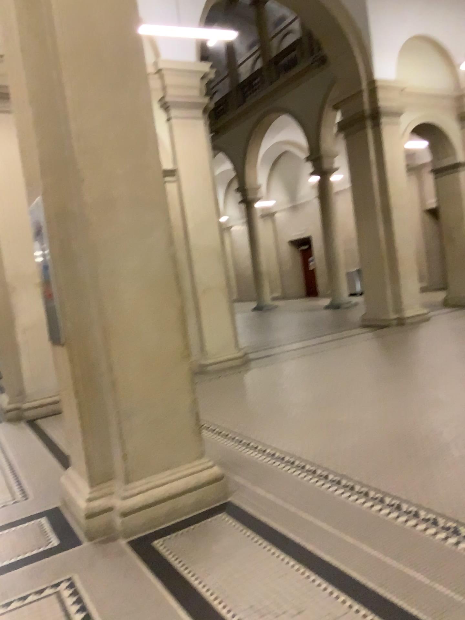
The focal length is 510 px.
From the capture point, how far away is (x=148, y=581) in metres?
2.48

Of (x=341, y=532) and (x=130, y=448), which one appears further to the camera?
(x=130, y=448)

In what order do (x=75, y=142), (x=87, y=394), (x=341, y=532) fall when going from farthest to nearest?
1. (x=87, y=394)
2. (x=75, y=142)
3. (x=341, y=532)

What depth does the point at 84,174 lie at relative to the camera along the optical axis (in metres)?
3.05

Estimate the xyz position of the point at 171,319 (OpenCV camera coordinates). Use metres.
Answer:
(-0.39, 0.11, 3.30)

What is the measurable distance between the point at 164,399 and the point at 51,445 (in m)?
2.22

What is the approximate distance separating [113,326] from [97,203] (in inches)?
29.8

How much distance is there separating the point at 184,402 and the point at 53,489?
1.46 metres

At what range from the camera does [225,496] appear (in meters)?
3.29

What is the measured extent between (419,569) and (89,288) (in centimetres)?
233

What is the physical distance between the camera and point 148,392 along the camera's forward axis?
3.21m

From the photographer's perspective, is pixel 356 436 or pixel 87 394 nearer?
pixel 87 394

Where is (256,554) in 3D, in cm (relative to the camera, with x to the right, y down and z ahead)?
(13, 128, 259)

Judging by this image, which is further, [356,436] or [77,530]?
[356,436]

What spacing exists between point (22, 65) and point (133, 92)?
67 cm

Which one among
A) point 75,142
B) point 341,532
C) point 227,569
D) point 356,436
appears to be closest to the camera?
point 227,569

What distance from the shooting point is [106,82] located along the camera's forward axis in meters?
3.10

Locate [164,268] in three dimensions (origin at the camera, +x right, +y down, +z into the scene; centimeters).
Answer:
(-43, -22, 329)

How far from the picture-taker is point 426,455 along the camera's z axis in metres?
3.55

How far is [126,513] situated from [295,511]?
1024 mm

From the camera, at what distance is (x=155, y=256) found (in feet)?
10.7

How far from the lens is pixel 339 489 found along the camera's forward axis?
10.5 feet

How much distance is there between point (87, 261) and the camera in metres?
3.15
